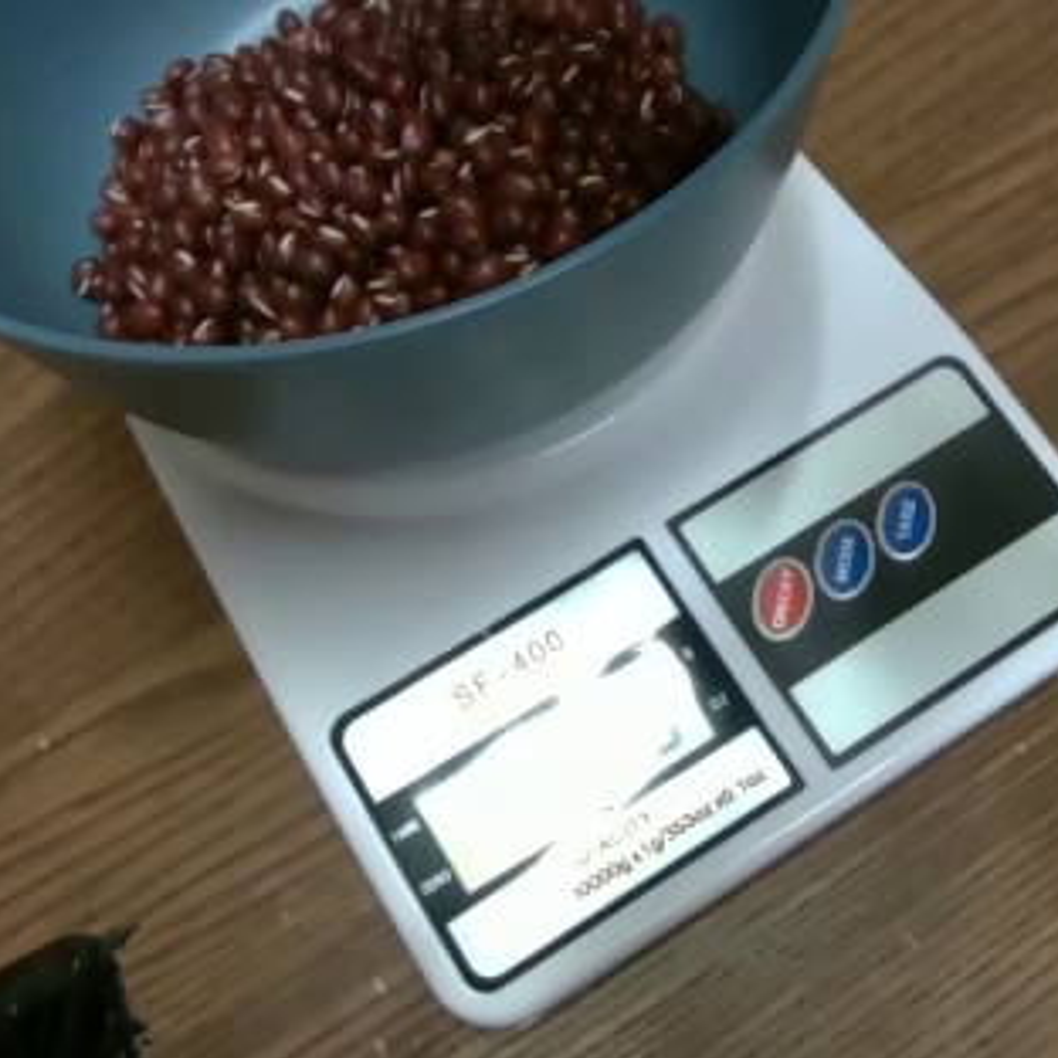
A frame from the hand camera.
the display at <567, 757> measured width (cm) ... 6.7
